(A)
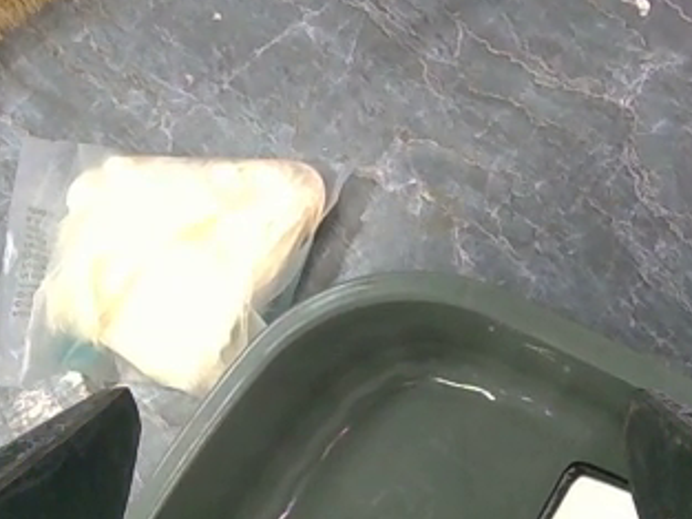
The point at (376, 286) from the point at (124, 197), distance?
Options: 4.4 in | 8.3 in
4.4 in
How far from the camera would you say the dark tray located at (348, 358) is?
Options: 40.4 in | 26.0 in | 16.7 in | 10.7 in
10.7 in
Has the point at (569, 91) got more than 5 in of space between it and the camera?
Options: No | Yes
Yes
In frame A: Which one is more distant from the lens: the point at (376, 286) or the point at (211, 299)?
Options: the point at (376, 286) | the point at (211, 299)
the point at (211, 299)
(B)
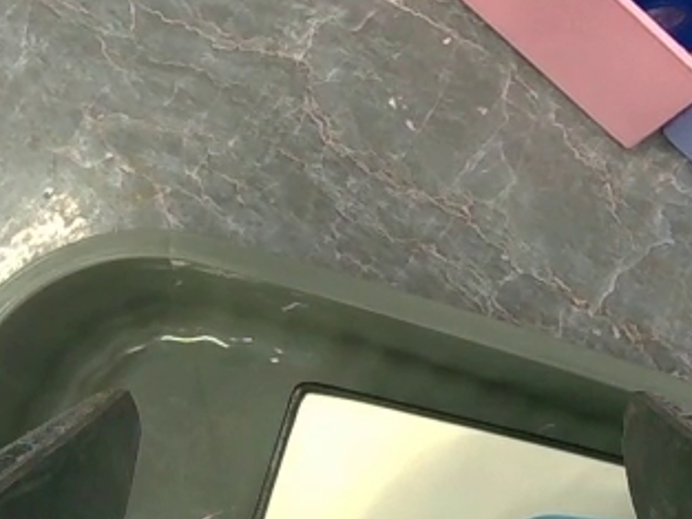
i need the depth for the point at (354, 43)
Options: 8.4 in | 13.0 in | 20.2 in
13.0 in
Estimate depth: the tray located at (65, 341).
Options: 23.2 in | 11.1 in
11.1 in
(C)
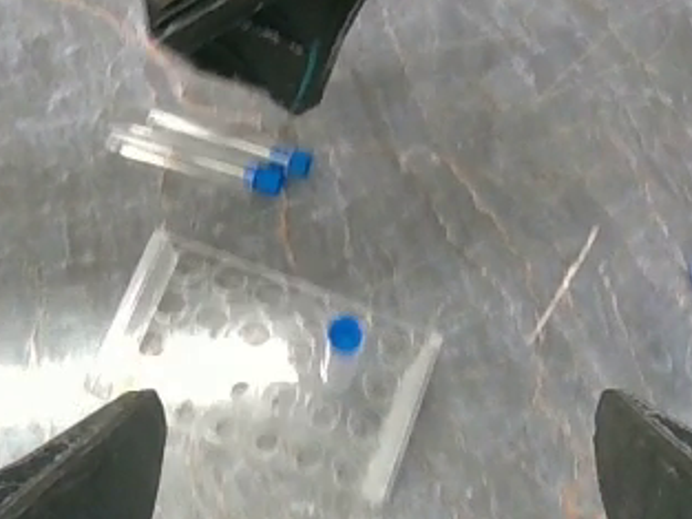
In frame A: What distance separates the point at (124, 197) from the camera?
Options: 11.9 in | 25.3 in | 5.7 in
11.9 in
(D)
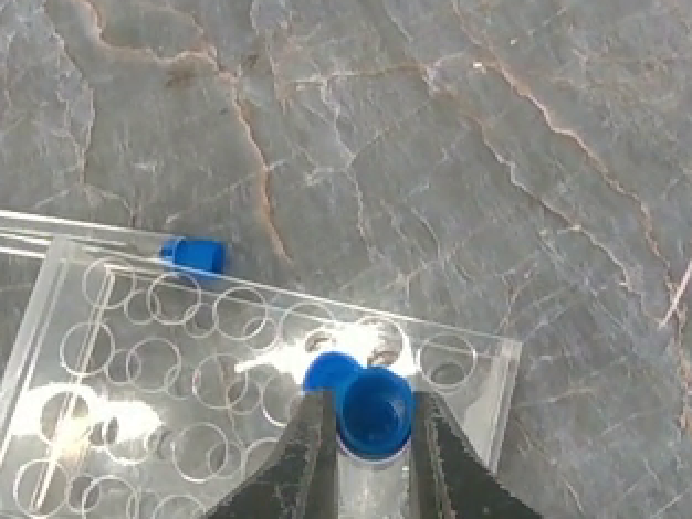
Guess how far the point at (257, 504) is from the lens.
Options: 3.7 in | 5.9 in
3.7 in
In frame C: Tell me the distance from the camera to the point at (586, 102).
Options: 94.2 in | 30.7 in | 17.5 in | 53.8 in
17.5 in
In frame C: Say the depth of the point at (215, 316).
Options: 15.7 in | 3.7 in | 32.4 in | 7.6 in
15.7 in
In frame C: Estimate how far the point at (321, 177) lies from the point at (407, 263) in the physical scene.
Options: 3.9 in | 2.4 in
2.4 in
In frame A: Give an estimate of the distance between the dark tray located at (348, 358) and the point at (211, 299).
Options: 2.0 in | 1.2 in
2.0 in
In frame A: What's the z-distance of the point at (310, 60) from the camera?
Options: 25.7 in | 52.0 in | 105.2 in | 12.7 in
12.7 in
